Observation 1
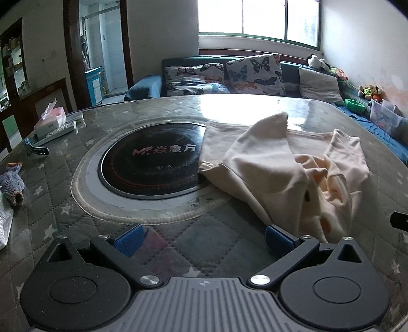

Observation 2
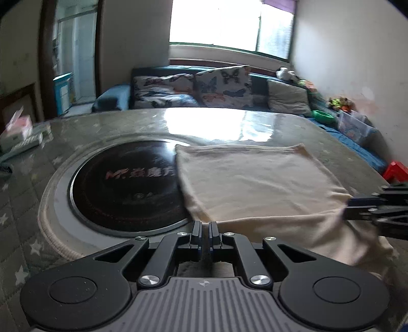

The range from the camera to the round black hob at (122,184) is 24.8 centimeters.
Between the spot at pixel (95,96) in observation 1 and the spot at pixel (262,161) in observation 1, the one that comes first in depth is the spot at pixel (262,161) in observation 1.
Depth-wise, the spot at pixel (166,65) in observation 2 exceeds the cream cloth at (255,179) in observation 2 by 145.7 centimeters.
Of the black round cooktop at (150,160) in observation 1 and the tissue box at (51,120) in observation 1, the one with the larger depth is the tissue box.
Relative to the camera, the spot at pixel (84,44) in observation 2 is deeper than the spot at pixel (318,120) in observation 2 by 76.7 centimeters.
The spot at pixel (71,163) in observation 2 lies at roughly 27.1 centimeters from the camera.
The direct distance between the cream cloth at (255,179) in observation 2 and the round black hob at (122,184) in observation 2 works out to 19.2 centimeters.
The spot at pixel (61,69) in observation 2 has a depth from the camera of 247.8 centimeters.
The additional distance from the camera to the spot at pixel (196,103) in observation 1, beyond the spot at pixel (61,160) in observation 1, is 19.7 centimeters.
